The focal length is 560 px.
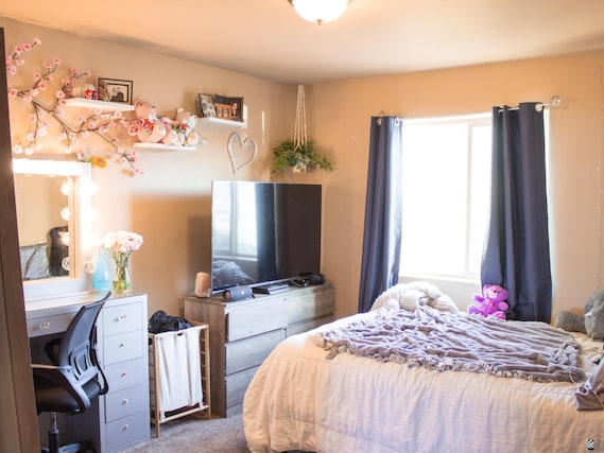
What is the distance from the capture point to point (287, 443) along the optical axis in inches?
119

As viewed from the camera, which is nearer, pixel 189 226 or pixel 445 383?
pixel 445 383

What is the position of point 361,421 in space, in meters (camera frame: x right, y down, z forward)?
(0.30, 0.98, 2.84)

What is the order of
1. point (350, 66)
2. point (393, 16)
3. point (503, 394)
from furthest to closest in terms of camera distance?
point (350, 66), point (393, 16), point (503, 394)

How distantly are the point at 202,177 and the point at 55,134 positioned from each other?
121 centimetres

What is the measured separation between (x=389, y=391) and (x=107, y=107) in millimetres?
2309

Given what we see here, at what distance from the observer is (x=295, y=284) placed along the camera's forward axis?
462 cm

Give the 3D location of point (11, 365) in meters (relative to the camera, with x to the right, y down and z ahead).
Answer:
(-0.52, 0.25, 0.99)

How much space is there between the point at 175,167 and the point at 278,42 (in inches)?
45.2

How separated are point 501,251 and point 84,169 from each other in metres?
2.90

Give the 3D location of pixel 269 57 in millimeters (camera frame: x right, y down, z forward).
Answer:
(-237, -1213, 4034)

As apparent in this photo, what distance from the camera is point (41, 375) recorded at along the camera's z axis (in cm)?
260

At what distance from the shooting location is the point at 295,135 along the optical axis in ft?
16.7

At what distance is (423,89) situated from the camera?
4.48 metres

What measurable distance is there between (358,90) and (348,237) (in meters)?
1.25

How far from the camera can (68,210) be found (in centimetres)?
335

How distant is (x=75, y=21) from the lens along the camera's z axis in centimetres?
313

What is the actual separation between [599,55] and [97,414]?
3875mm

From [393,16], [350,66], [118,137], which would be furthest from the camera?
[350,66]

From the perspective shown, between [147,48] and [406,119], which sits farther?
[406,119]

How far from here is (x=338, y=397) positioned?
9.55ft

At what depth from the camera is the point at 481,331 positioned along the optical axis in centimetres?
343

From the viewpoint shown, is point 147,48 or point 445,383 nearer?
point 445,383
